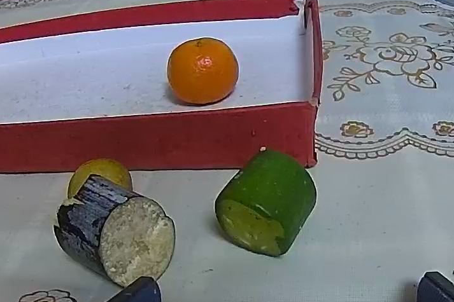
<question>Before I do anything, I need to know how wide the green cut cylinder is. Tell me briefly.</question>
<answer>roughly 3.1 cm</answer>
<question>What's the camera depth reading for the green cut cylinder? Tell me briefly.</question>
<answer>It's about 16.3 cm away.</answer>
